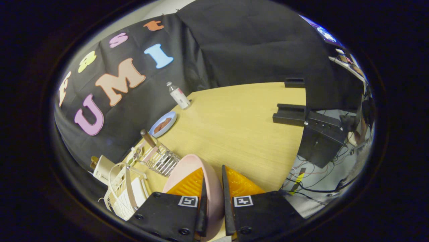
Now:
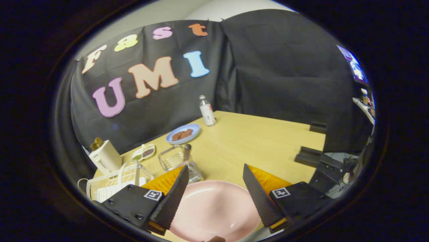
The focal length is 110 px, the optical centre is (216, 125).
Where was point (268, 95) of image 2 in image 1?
[239, 66]
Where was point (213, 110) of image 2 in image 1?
[187, 93]
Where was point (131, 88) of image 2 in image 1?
[103, 100]
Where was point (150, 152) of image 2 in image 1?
[138, 152]
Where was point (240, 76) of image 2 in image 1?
[207, 54]
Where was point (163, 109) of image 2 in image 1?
[140, 107]
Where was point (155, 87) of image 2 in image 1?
[125, 90]
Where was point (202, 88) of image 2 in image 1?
[171, 76]
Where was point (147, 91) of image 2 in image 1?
[119, 96]
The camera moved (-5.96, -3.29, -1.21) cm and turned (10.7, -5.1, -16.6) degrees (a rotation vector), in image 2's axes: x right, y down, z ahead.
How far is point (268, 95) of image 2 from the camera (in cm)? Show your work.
In image 1: (239, 66)
Lens distortion: too large to triangulate
Depth ≈ 93.0 cm
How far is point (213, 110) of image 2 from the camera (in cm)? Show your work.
In image 1: (187, 93)
Lens distortion: too large to triangulate
Depth ≈ 101.6 cm
